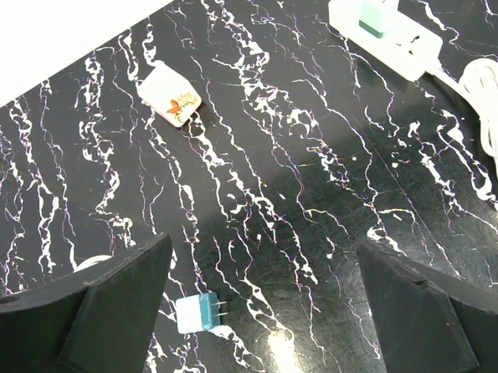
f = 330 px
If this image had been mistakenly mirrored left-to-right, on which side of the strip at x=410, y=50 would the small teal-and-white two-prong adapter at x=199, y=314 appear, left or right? right
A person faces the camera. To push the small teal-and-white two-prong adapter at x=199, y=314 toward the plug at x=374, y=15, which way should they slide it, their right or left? left
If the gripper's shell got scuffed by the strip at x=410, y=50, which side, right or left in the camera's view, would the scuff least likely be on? left
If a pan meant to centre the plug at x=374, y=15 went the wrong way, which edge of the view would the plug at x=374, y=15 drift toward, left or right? right
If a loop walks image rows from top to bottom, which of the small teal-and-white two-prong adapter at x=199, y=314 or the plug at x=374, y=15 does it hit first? the plug
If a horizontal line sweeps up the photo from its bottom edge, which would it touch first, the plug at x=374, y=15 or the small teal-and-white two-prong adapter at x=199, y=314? the small teal-and-white two-prong adapter
